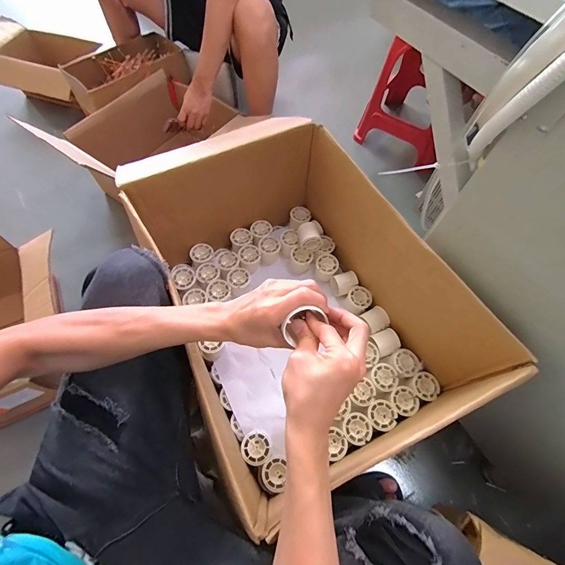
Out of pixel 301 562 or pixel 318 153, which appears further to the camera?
pixel 318 153

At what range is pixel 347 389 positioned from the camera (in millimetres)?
292

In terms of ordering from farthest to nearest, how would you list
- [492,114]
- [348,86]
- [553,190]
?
[348,86], [553,190], [492,114]

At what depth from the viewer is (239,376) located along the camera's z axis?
0.658 m

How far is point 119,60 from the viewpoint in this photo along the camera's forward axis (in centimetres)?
108.3

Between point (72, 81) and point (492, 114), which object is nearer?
point (492, 114)

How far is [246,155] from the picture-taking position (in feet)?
2.053

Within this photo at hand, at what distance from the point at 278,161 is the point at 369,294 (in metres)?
0.367

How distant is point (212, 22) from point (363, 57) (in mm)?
1163

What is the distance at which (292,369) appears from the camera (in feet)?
0.982

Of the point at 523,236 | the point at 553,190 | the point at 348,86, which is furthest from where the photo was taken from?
the point at 348,86

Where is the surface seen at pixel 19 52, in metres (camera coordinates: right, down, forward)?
(-1.149, -1.003, 1.337)

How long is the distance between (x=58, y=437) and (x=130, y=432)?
89mm

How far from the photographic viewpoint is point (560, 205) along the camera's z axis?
1.992ft

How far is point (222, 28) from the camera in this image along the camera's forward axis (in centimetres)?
84.6

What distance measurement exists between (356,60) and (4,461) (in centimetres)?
219.7

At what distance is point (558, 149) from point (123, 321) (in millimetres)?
790

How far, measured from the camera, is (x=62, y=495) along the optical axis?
0.396 m

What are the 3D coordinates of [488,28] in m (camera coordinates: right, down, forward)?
(0.520, -0.642, 0.773)

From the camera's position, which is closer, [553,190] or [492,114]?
[492,114]

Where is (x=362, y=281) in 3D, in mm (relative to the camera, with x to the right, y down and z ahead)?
(192, -2, 731)

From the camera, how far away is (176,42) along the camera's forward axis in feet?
3.685

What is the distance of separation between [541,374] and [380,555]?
602 millimetres
